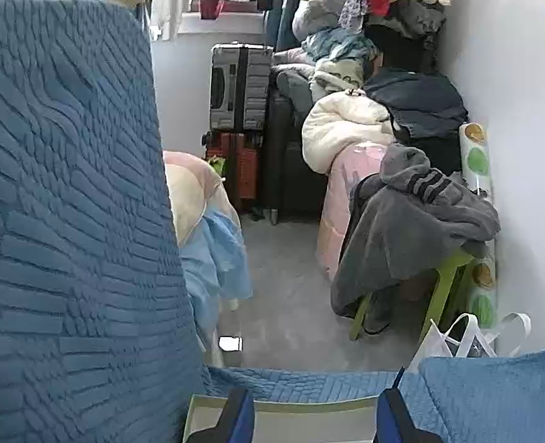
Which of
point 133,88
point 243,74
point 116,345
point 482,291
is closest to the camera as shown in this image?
point 116,345

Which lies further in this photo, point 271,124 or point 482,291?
point 271,124

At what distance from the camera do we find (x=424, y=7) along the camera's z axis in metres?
1.391

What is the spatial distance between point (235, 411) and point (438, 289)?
0.974 meters

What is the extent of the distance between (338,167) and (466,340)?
2.669ft

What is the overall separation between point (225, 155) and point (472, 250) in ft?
3.929

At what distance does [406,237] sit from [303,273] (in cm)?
64.3

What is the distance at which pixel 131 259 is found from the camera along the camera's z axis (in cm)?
32.3

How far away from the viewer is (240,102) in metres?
1.663

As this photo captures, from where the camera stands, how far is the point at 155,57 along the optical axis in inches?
81.56

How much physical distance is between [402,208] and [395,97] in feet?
1.771

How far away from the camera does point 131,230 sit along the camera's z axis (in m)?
0.327

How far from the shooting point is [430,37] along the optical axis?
1537 mm

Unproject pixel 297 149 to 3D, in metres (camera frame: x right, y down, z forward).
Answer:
(0.103, -0.315, 1.657)

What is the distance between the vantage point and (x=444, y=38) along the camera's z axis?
1.503 m

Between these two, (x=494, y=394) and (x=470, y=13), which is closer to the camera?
(x=494, y=394)

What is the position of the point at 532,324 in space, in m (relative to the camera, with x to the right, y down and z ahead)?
(0.702, 0.251, 0.850)

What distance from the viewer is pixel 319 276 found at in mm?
1509

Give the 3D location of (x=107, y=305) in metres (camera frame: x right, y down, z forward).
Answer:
(-0.122, 0.056, 0.261)

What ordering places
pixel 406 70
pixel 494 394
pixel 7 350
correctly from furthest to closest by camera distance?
pixel 406 70 > pixel 494 394 > pixel 7 350

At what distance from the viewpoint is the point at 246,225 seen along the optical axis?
1.858 metres

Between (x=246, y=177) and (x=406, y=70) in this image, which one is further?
(x=246, y=177)

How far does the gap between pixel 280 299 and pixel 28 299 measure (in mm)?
1243
